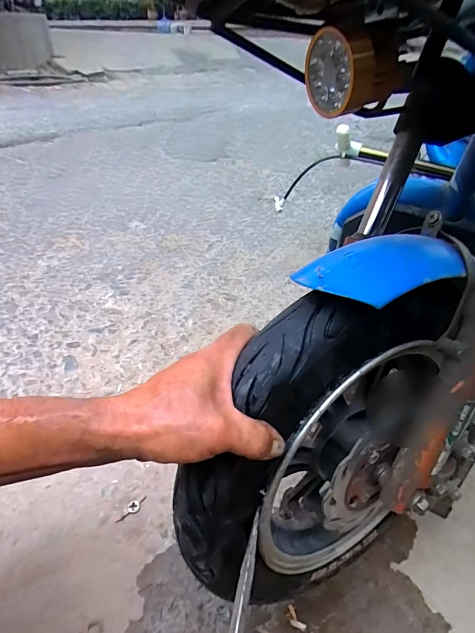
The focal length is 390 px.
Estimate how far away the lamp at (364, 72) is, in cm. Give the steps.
Endpoints: (304, 73), (410, 72)
True size ≈ 7.3 cm
Apparent size = √((410 - 304)² + (73 - 72)²) = 106 px
Distance from the camera = focal length · true size / apparent size = 390 · 7.3 / 106 = 26.9 cm
